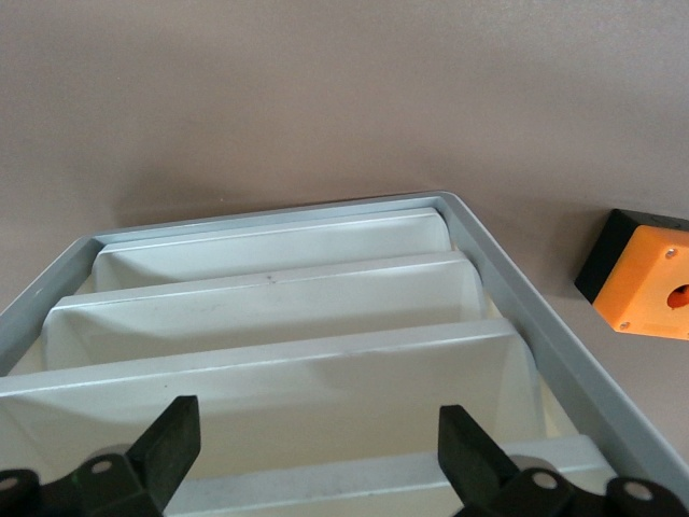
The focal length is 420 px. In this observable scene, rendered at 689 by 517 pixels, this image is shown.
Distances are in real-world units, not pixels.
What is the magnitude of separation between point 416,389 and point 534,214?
20.4cm

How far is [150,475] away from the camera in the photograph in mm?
114

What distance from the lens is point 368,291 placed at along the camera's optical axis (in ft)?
0.827

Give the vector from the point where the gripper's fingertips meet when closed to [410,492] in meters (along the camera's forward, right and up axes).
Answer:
(-0.026, 0.031, -0.014)

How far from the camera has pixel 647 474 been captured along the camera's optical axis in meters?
0.126

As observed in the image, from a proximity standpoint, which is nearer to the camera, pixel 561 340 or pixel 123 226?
pixel 561 340

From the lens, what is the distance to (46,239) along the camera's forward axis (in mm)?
329

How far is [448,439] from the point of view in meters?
0.141

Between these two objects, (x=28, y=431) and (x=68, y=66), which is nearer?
(x=28, y=431)

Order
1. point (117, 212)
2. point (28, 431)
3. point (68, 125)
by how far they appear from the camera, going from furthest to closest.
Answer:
1. point (117, 212)
2. point (68, 125)
3. point (28, 431)

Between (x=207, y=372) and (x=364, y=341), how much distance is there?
0.238 ft

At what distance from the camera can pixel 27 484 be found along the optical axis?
0.316ft

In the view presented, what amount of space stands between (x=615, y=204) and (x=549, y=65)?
0.421 ft

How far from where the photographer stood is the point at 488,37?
0.879 ft

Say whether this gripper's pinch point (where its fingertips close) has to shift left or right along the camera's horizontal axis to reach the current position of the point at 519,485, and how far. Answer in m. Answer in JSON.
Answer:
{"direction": "right", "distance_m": 0.051}

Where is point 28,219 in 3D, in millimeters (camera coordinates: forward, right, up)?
(319, -247, 34)

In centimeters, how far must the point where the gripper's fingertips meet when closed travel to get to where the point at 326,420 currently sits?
4.4

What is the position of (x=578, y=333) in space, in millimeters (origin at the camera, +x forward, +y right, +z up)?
(399, 222, -68)

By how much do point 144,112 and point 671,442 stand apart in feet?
2.121

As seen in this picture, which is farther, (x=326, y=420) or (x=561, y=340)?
(x=326, y=420)

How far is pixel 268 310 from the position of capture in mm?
256

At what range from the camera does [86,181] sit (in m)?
0.306

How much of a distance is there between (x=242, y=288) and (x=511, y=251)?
0.227 metres

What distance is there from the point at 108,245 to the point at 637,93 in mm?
395

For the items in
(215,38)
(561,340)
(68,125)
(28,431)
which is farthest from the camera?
(68,125)

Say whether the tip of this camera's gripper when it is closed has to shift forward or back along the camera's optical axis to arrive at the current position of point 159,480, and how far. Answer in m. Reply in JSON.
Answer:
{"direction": "back", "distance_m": 0.045}

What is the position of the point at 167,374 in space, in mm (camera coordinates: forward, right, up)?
(186, -81, -50)
